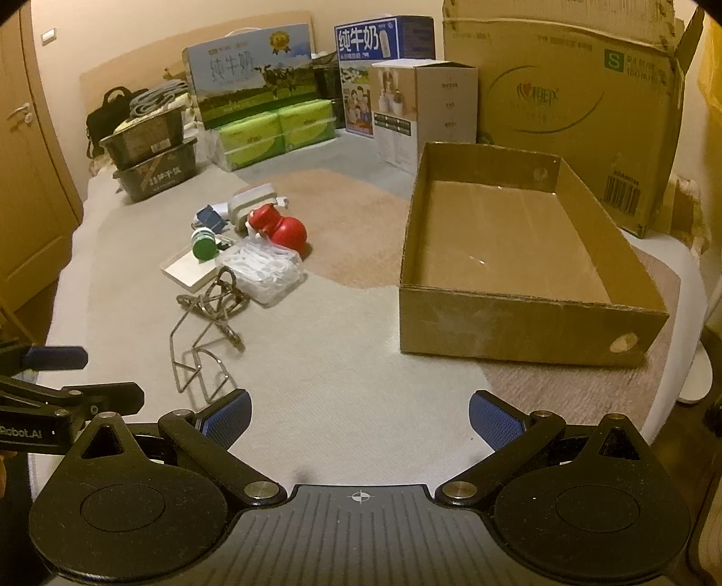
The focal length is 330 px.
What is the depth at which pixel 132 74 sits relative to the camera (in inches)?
40.84

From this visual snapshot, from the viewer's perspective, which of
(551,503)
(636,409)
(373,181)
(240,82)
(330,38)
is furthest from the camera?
(330,38)

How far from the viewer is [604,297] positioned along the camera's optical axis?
0.909 feet

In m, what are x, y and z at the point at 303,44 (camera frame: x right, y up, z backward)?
(-0.122, 0.595, -0.569)

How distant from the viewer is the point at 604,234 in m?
0.28

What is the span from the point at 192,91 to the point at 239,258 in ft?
1.68

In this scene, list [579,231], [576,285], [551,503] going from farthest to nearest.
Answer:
[579,231] → [576,285] → [551,503]

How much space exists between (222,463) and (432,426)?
0.17m

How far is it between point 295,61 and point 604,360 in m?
0.78

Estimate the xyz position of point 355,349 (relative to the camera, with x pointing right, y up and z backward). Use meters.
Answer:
(-0.002, -0.029, -0.267)

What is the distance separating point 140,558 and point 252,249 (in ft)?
1.08

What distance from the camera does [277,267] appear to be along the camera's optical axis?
316 millimetres

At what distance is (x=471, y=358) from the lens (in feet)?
0.82

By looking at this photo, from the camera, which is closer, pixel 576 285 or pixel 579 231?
pixel 576 285

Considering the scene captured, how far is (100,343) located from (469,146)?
54.1 centimetres

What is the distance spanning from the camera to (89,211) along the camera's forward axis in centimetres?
65.9

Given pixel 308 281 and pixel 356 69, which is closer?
pixel 308 281

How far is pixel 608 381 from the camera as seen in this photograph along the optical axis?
21.1cm

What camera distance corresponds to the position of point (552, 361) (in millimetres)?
228

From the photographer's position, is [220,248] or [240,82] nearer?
[220,248]

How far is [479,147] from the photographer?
424 millimetres

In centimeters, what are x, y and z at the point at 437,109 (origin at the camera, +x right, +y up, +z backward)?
(12.0, 31.0, -43.9)

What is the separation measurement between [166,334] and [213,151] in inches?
20.84
